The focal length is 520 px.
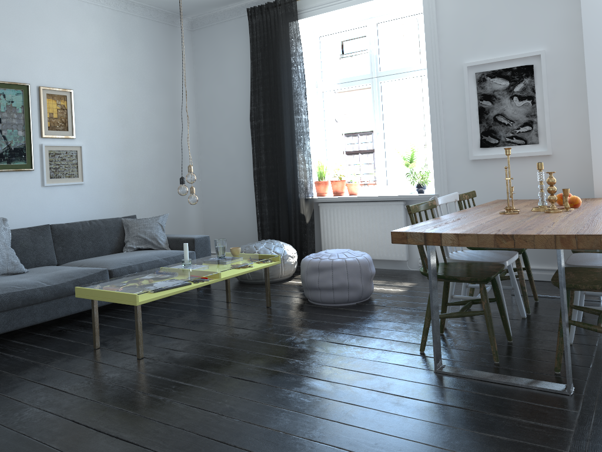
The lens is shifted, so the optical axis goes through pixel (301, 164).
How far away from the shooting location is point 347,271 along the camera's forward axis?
13.1 ft

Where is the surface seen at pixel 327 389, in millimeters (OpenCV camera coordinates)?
(124, 1072, 2463)

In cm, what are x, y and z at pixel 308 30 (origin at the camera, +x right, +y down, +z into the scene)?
(9, -160, 619)

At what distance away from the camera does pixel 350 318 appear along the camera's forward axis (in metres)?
3.66

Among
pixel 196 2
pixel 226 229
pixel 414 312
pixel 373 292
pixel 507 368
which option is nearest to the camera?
pixel 507 368

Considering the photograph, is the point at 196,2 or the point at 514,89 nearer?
the point at 514,89

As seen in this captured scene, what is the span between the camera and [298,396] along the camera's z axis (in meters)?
2.41

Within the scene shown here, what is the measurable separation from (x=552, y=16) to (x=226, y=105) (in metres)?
3.71

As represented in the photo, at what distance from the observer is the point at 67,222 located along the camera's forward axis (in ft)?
16.9

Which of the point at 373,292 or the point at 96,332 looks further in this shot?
the point at 373,292

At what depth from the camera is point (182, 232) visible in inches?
252

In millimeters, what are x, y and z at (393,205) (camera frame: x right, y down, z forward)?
(935, 413, 5229)

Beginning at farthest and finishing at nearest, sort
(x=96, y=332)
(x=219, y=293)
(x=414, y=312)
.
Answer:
(x=219, y=293) > (x=414, y=312) > (x=96, y=332)

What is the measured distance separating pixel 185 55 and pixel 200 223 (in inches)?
85.2

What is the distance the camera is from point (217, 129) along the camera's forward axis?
652 cm

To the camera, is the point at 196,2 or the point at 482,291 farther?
the point at 196,2

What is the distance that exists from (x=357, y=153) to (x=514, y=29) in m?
2.16

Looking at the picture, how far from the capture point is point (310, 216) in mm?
5588

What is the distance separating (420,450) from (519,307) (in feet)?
5.98

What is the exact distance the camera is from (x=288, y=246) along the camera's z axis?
5.20 meters

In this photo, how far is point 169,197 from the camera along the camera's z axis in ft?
20.5

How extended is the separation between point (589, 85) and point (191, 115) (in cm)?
449

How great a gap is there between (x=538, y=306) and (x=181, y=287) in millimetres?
2476
